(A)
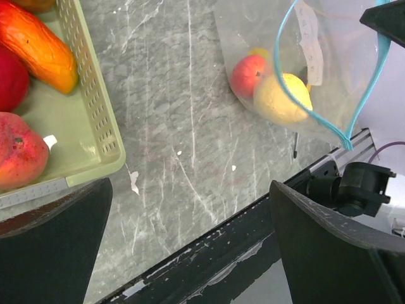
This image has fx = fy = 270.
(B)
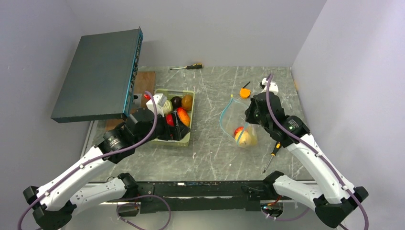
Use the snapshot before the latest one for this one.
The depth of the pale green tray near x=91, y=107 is 335 millimetres.
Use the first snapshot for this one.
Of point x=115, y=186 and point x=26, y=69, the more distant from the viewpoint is point x=115, y=186.
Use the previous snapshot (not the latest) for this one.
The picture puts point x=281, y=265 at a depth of 504 millimetres.
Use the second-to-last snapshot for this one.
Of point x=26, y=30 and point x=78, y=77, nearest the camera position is point x=26, y=30.
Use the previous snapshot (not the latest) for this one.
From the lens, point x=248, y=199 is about 488 millimetres away.
